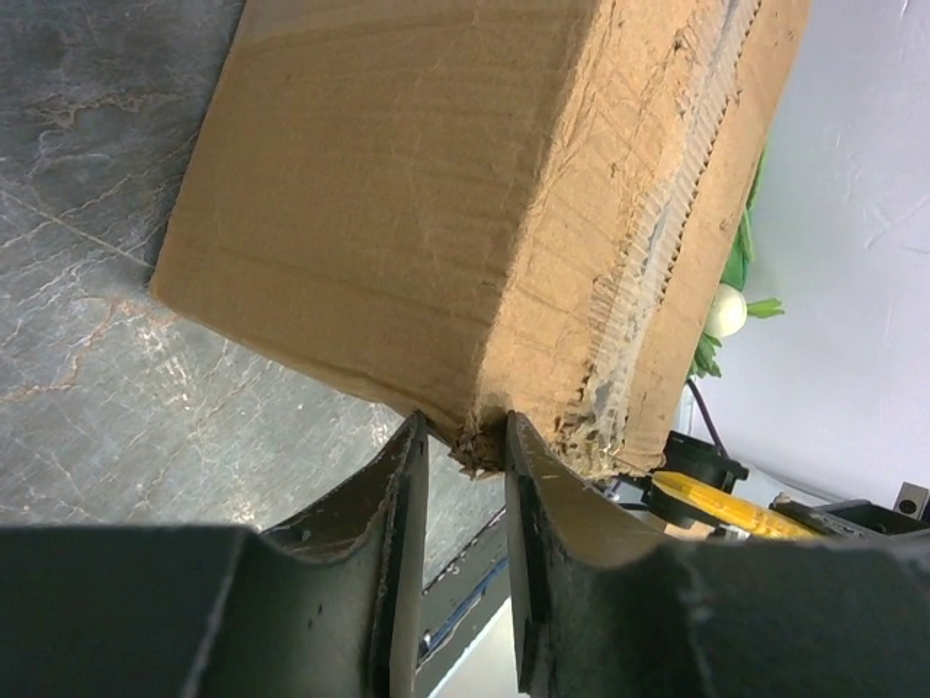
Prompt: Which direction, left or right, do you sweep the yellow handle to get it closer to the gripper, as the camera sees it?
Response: Left.

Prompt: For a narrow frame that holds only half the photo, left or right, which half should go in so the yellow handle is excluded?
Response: Left.

